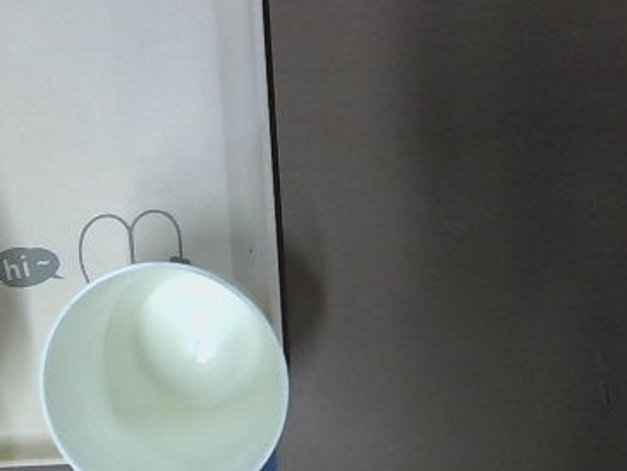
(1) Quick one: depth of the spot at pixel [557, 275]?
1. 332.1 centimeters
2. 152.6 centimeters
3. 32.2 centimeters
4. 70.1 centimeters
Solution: 3.
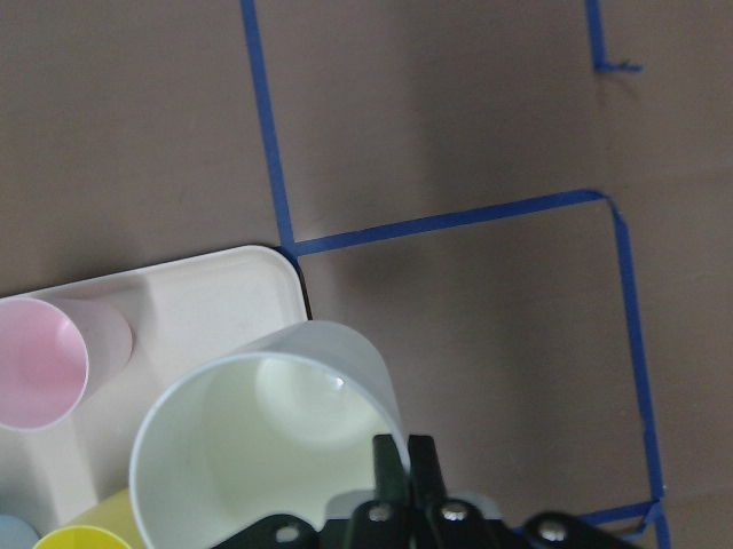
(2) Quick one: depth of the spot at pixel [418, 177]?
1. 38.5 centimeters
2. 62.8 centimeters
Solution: 1.
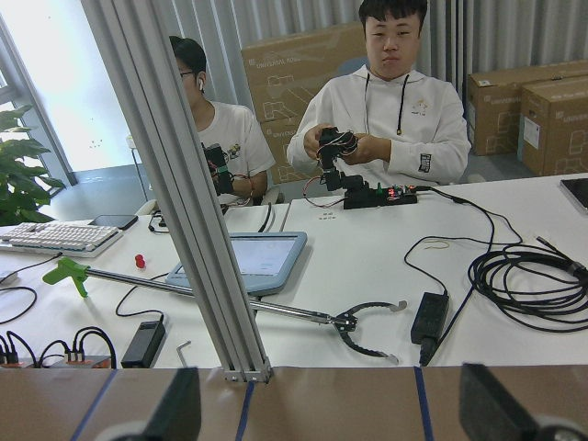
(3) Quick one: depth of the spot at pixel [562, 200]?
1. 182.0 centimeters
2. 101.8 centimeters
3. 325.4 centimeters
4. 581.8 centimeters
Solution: 2.
